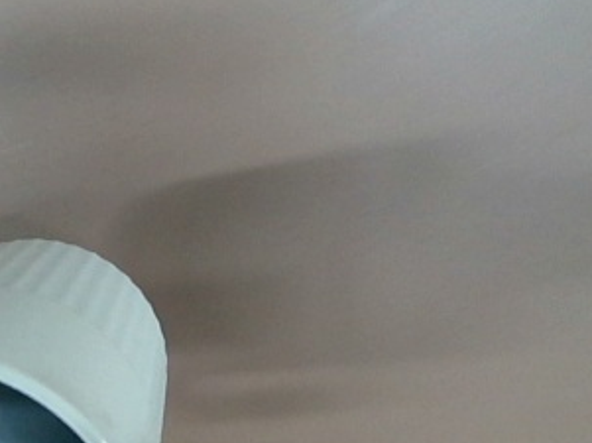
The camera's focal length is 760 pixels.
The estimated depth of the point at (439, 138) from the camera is 27 cm.
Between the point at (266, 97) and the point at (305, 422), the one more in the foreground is the point at (266, 97).
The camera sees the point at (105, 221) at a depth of 27 cm.
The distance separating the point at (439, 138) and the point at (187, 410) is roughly 14 cm.
